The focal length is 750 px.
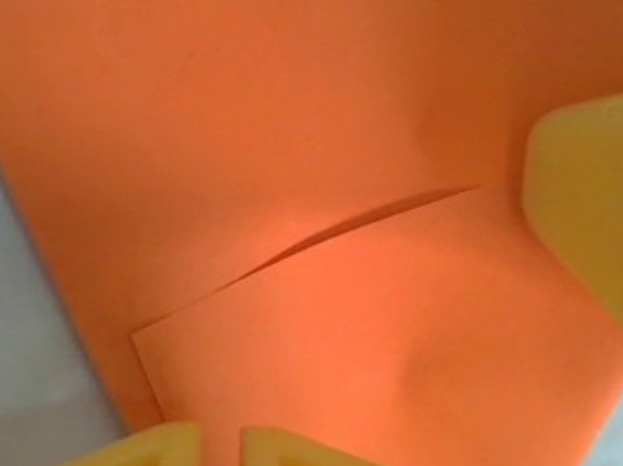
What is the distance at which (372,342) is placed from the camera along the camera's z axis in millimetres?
120

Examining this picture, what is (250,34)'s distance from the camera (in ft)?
0.336

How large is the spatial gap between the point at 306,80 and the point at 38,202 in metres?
0.042

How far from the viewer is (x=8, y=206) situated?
8.8cm

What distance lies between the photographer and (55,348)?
3.69 inches

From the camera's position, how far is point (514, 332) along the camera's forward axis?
0.437ft

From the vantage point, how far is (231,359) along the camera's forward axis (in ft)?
0.352

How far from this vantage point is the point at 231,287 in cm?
10.6

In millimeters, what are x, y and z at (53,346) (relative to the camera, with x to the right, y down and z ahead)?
(-33, 15, 94)

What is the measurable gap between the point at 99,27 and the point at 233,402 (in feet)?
0.183

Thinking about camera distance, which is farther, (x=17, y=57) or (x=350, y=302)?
(x=350, y=302)

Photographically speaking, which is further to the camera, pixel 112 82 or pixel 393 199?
pixel 393 199

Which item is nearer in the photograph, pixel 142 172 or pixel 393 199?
pixel 142 172

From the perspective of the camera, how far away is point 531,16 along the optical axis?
0.126m

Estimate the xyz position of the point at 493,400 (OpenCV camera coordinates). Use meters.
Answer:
(0.031, 0.029, 0.135)

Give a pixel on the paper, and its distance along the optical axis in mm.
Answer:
[344,70], 111 mm

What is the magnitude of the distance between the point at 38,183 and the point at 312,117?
4.1cm

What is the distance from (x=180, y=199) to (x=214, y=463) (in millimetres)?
39
